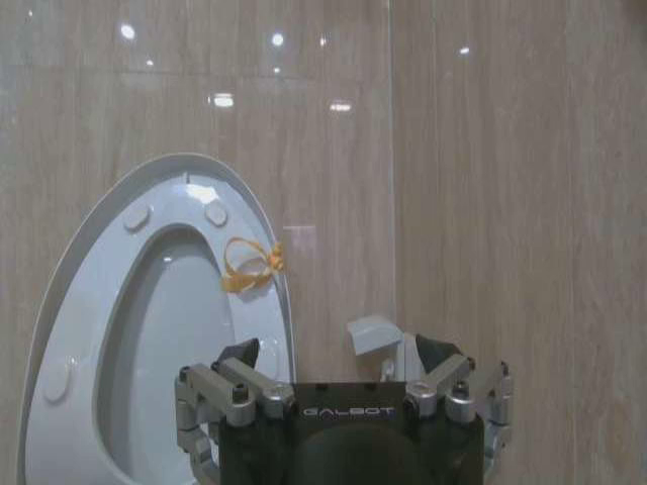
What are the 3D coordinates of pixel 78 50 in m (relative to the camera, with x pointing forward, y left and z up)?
(0.785, 0.600, 0.355)

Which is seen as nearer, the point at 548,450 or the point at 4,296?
the point at 548,450

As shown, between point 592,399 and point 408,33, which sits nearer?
point 592,399

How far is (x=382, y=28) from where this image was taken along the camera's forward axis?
917 millimetres

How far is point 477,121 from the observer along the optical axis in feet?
1.842

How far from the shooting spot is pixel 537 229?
432 millimetres

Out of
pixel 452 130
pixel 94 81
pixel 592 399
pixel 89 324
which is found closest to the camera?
pixel 592 399

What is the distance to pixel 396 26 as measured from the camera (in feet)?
2.947

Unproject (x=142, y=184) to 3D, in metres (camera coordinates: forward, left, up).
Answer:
(0.579, 0.329, 0.083)

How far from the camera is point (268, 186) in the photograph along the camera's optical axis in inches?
33.33

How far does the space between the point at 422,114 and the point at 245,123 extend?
442 mm

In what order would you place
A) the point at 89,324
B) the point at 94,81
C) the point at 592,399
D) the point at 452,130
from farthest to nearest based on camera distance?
the point at 94,81 > the point at 452,130 > the point at 89,324 > the point at 592,399

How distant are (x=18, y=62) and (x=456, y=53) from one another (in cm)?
97.8

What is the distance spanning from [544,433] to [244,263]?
465 mm

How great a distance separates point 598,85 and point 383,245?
0.570m

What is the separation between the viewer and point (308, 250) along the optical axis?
85.2 centimetres

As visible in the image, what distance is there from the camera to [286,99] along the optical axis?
867 mm

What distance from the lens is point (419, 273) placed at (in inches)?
32.02

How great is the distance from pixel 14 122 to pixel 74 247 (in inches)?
17.77

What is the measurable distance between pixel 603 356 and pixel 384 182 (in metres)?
0.612

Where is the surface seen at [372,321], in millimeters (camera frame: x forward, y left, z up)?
(791, -109, -136)

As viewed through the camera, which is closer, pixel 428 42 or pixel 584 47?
pixel 584 47

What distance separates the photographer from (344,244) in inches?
34.18
